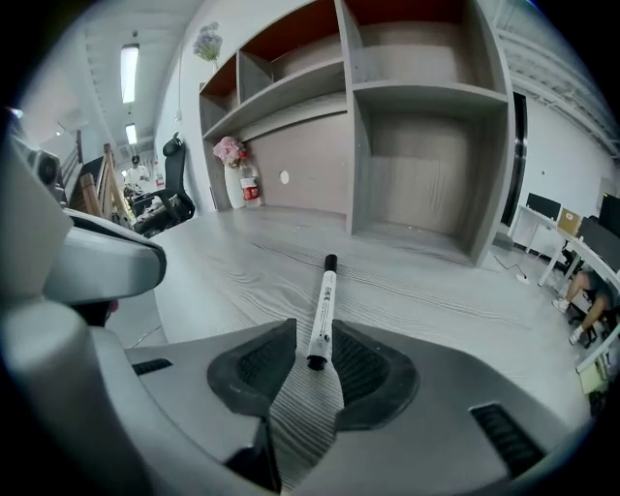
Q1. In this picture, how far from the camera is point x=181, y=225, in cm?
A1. 48.4 centimetres

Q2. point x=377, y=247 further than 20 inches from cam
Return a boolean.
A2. false

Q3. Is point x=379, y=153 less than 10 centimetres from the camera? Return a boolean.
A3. false

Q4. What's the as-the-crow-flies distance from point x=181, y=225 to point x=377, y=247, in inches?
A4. 27.8 inches

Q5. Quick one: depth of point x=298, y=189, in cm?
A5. 47.3 centimetres

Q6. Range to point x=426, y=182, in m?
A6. 0.260 metres

